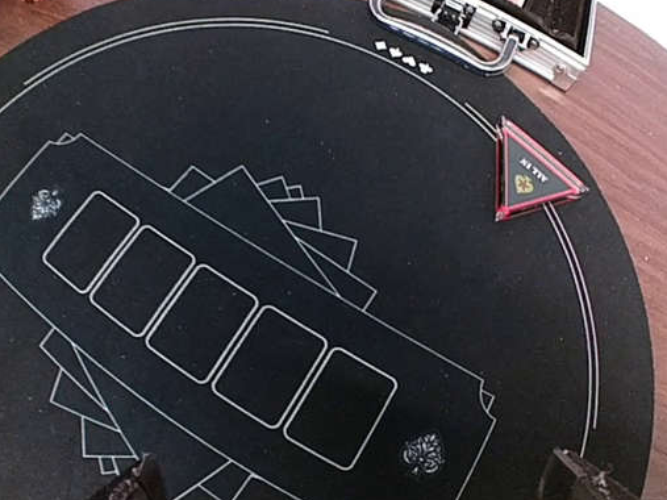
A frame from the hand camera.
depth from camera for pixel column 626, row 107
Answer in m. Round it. 0.29 meters
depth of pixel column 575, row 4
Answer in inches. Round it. 12 inches
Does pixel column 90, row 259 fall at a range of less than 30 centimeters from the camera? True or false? true
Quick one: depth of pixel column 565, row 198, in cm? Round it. 24 centimeters
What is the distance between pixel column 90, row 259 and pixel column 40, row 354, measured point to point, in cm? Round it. 5 centimeters
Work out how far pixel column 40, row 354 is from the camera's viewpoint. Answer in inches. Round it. 7 inches
